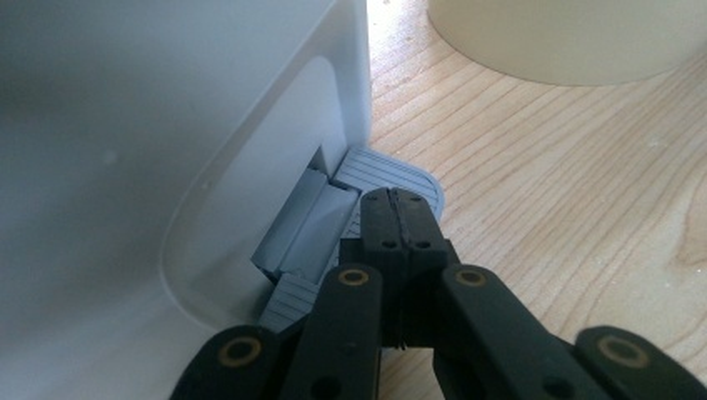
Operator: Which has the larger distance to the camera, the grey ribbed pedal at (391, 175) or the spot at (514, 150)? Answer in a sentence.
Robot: Looking at the grey ribbed pedal at (391, 175) and the spot at (514, 150), the one further back is the spot at (514, 150).
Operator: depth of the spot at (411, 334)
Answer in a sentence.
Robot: From the viewpoint of this photo, the spot at (411, 334) is 0.082 meters away.
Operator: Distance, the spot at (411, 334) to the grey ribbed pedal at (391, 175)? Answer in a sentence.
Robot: A straight line from the spot at (411, 334) to the grey ribbed pedal at (391, 175) would be 0.055 meters long.
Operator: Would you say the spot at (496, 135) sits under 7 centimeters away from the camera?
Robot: No
